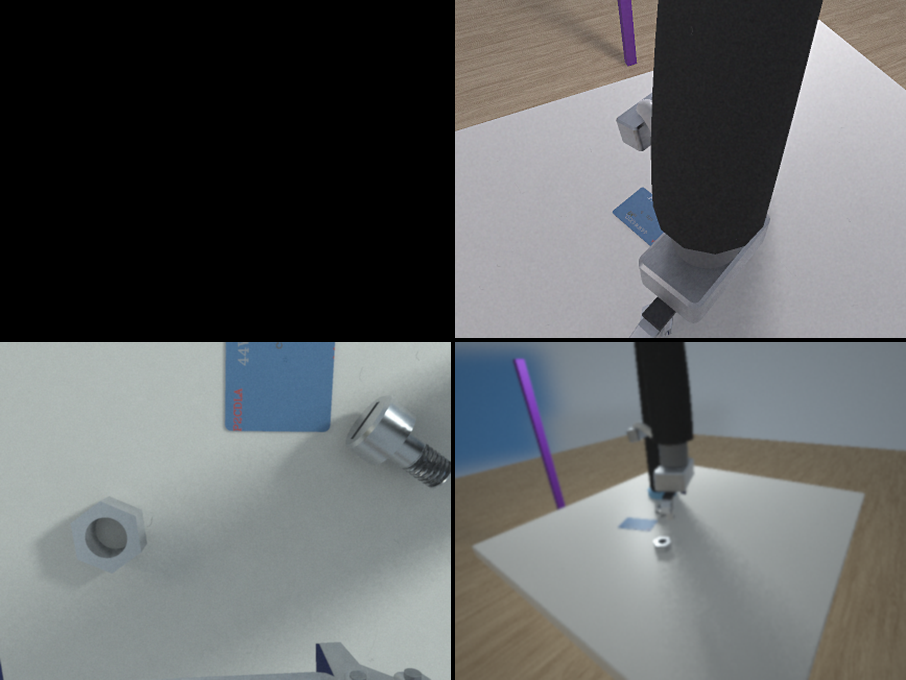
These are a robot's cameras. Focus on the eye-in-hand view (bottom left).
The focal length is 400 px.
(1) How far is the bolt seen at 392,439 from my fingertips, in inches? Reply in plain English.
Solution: Right now, the bolt seen at 392,439 is 5.3 inches from the gripper tips.
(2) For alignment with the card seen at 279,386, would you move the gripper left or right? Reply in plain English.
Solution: To reach the card seen at 279,386, the hand has to go right.
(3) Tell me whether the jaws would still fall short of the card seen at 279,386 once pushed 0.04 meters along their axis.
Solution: yes
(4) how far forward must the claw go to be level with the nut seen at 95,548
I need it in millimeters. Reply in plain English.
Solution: Depth-wise, along the approach, the nut seen at 95,548 lies in front of the fingers by 74 millimeters.
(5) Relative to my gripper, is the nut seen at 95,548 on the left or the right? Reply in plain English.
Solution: The nut seen at 95,548 lies to the gripper's left.
